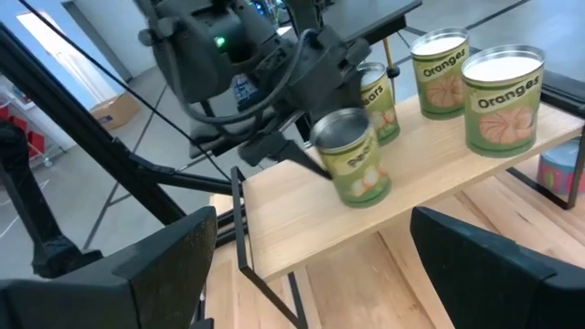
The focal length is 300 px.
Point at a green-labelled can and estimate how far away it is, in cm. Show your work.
Position in the image: (352, 169)
Opposite edges: (331, 112), (377, 203)
Size in the image = sqrt((377 - 331)^2 + (203 - 112)^2) = 102 px
Actual size: about 11.9 cm
Distance = focal length * actual size / size in the image = 300 * 11.9 / 102 = 35.0 cm
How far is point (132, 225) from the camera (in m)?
2.491
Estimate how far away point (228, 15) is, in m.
0.249
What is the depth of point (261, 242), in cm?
38.0
